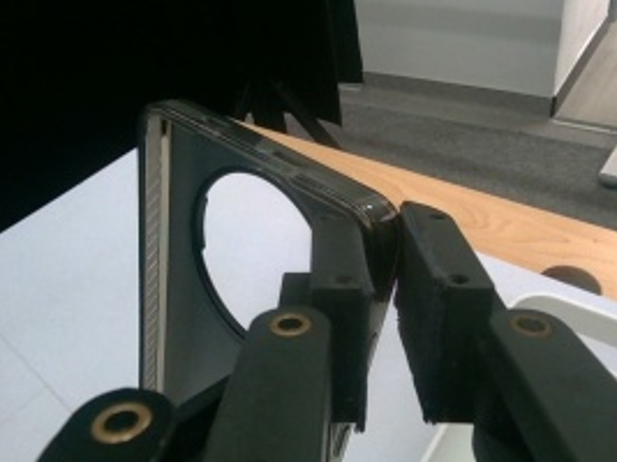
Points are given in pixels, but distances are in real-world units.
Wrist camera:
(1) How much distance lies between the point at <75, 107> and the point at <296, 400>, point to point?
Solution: 1.27 metres.
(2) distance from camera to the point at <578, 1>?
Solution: 1.57 metres.
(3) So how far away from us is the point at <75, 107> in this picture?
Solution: 1.17 metres.
